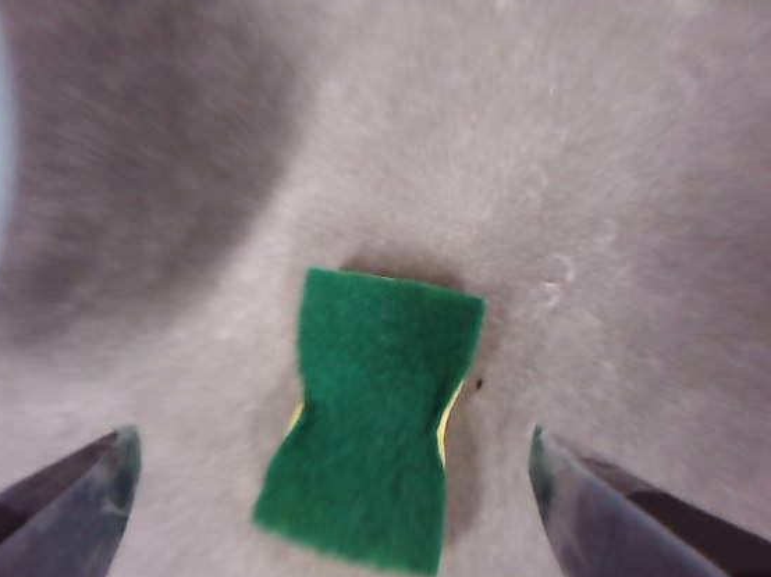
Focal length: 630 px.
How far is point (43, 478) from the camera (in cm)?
8.2
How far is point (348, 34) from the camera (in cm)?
28.7
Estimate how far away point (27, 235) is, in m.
0.290
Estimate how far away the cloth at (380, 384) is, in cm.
22.5
